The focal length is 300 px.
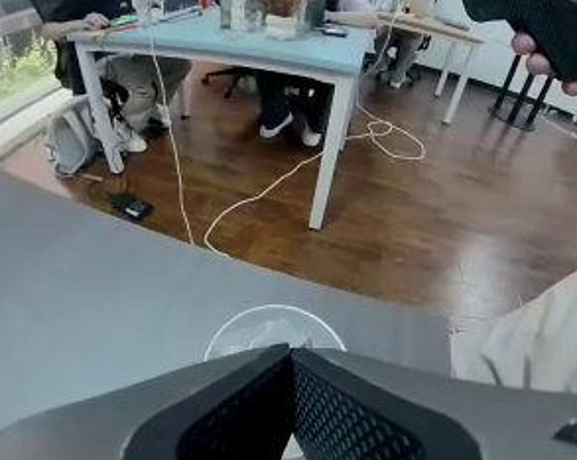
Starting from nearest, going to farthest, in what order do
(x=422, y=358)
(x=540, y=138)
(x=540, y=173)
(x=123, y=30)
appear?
(x=422, y=358) < (x=123, y=30) < (x=540, y=173) < (x=540, y=138)

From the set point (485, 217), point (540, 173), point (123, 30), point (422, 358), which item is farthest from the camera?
point (540, 173)

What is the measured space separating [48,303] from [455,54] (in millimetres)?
4131

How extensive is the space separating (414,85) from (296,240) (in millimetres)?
2595

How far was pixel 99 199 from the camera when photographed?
4.197 feet

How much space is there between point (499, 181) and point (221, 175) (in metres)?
1.80

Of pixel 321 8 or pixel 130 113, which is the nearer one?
pixel 321 8

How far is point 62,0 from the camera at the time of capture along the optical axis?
94.0 centimetres

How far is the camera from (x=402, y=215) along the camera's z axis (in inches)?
56.59

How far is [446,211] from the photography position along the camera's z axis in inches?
58.42

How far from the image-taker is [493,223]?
1.46m

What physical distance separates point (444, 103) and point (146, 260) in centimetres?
313.3

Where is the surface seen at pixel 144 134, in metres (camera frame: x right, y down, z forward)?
(-0.896, -0.577, 1.673)

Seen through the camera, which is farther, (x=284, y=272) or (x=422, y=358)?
(x=284, y=272)

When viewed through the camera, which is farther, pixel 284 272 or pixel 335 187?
pixel 335 187

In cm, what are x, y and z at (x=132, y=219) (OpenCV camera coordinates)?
(-68.1, -3.7, 121.9)

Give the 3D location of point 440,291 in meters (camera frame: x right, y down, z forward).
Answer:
(0.624, 0.268, 1.150)

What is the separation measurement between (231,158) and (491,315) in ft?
4.86

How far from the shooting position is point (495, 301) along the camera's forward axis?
1128 millimetres

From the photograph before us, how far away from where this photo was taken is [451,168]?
5.835ft

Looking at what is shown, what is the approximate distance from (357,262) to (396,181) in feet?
2.16

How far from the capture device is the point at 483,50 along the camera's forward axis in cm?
281.3

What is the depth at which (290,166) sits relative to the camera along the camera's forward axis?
63.36 inches
